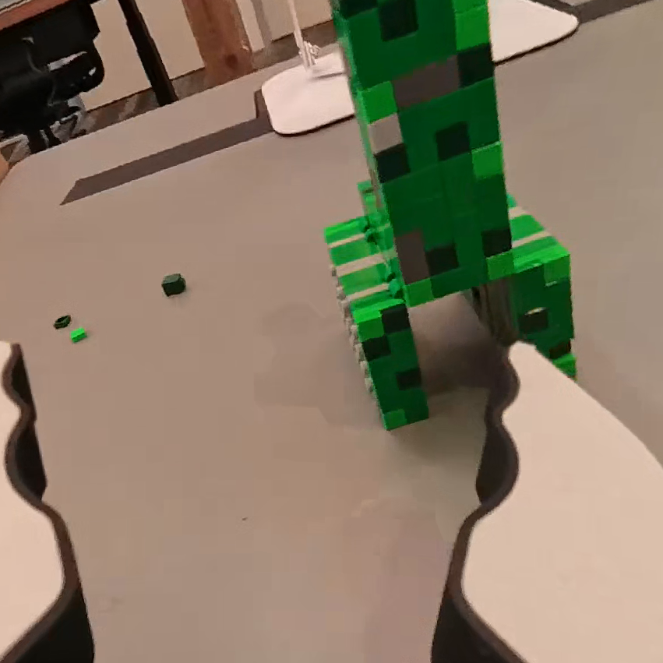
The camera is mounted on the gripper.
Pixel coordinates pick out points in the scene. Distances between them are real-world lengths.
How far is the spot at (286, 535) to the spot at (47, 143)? 102.0 inches
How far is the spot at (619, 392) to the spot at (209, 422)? 5.8 inches
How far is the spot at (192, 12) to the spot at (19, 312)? 91.8 inches
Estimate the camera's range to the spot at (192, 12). 93.3 inches
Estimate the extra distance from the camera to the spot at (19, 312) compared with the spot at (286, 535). 6.9 inches
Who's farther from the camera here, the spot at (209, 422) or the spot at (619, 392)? the spot at (209, 422)
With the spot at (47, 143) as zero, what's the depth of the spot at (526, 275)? -86.7 inches
